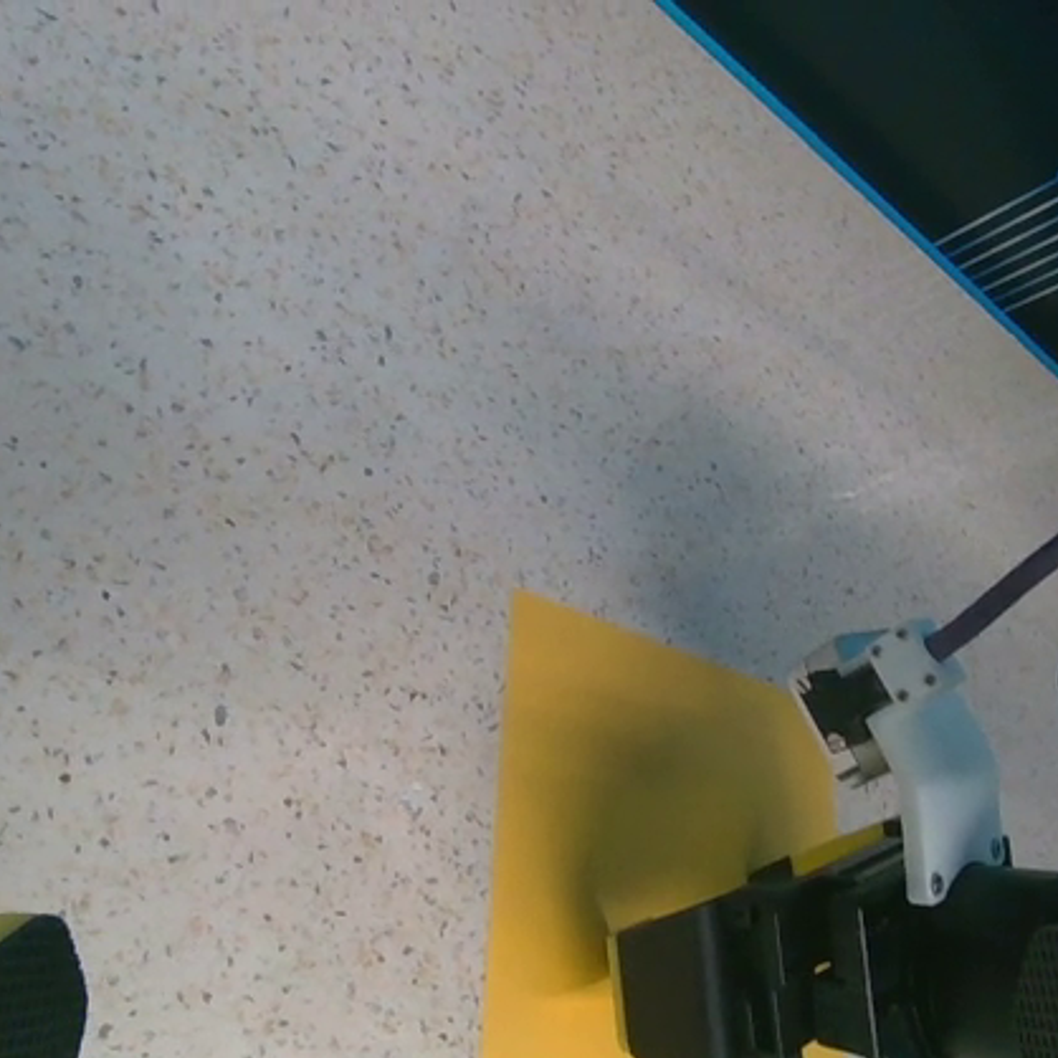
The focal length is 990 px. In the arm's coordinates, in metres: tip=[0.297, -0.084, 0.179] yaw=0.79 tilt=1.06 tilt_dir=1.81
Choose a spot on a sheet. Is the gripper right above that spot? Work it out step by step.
Sheet: at (573, 839)
Going straight down, the gripper lands at: (14, 965)
Error right in the image ≈ 0.166 m
Error up in the image ≈ 0.043 m
Image right, in the arm's axes = (cos(yaw), sin(yaw)) = (cos(0.79), sin(0.79)) = (0.704, 0.710)
Image up, in the arm's axes = (-sin(yaw), cos(yaw)) = (-0.710, 0.704)
Move = error right * image right + error up * image up = 0.166 * (0.704, 0.710) + 0.043 * (-0.710, 0.704) = (0.086, 0.148) m
Target = tip + move = (0.297, -0.084) + (0.086, 0.148) = (0.383, 0.064) m
Length of the move = sqrt(0.086^2 + 0.148^2) = 0.171 m
Lined up (within 0.02 m)? 0.171 >= 0.02, so no
